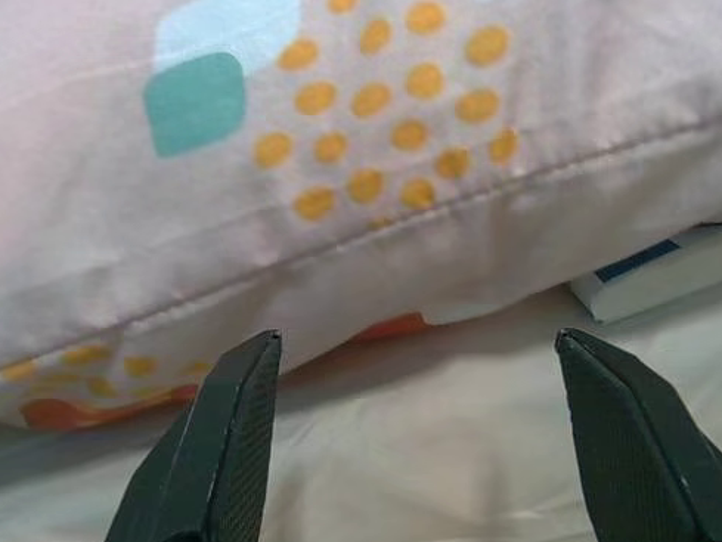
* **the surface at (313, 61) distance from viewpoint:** 13.1 centimetres
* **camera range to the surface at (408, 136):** 13.3 centimetres
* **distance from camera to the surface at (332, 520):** 19.4 centimetres
